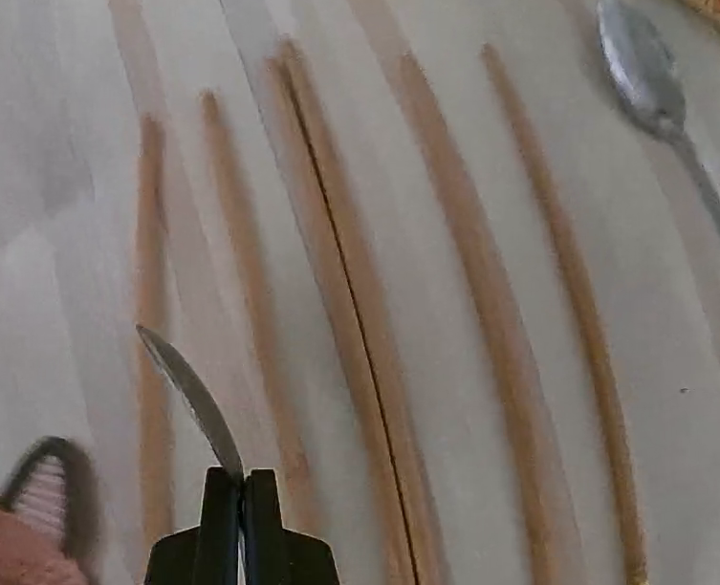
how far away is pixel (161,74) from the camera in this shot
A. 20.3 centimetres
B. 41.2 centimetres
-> A.
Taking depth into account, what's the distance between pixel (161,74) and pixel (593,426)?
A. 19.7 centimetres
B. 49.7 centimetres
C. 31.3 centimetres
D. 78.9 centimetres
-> A.
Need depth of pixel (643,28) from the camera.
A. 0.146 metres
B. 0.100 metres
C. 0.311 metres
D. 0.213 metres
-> D.
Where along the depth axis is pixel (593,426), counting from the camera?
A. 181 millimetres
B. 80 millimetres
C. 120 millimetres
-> A.
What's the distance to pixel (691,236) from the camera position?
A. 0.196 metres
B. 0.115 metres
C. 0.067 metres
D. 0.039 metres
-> A.
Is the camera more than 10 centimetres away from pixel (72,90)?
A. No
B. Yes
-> B.
